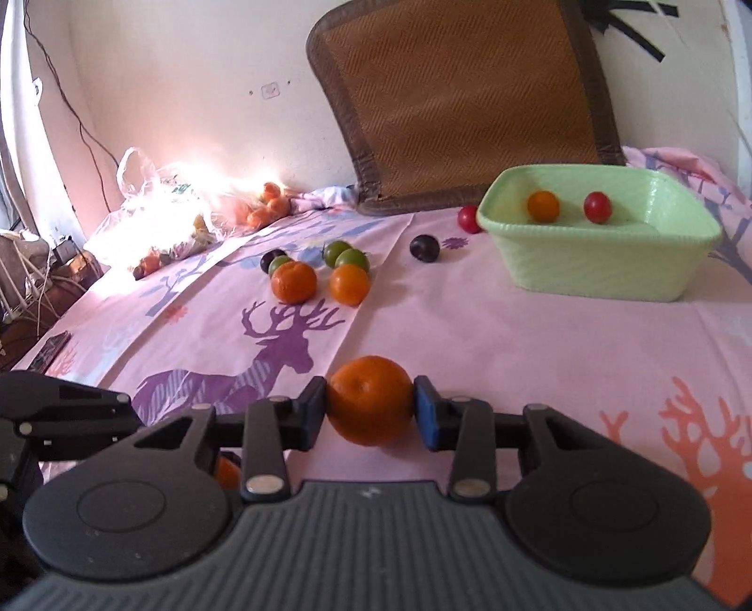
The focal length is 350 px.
**Question:** I'm curious how wide the orange tomato at (348, 283) is. I need it in cm.
**Answer:** It's about 3 cm across.

**Question:** Between the brown cushion and the orange tomato at (348, 283), which is at greater depth?
**Answer:** The farther one is the brown cushion.

**Question:** Measure the orange tomato at (348, 283) to the brown cushion at (445, 94), straight line. I need it in cm.
**Answer:** Estimated: 31 cm.

